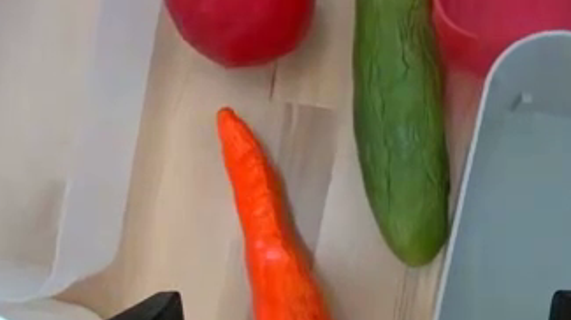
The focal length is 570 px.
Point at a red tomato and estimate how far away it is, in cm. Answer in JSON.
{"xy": [236, 4], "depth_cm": 23.6}
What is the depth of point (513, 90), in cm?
24.0
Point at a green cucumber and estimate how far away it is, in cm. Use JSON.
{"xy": [397, 69], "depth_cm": 24.4}
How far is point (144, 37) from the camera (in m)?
0.292
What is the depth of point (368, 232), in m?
0.283
